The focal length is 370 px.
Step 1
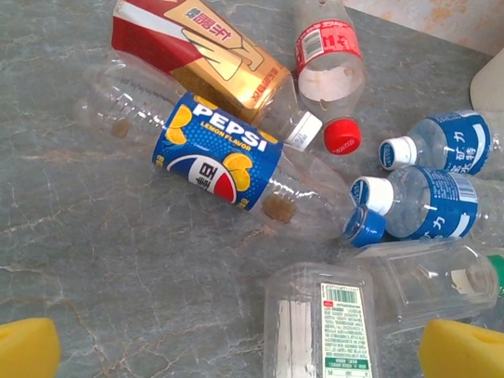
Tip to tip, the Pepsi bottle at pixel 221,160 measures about twenty-three centimetres.
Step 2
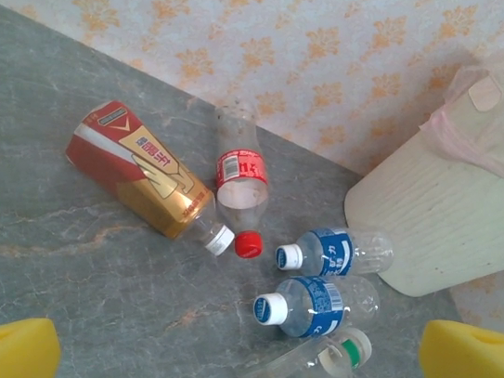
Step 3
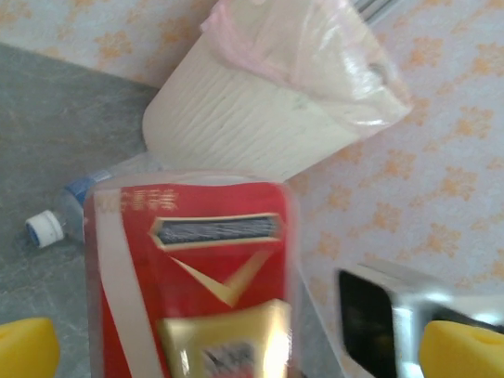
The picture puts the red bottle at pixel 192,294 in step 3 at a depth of nine centimetres.
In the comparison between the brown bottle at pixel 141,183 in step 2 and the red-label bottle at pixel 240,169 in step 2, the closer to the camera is the brown bottle.
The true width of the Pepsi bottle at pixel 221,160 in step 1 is five centimetres.
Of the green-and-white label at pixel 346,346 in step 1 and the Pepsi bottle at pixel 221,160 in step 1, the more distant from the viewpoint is the Pepsi bottle.
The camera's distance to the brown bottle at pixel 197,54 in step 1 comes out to twenty-seven centimetres.
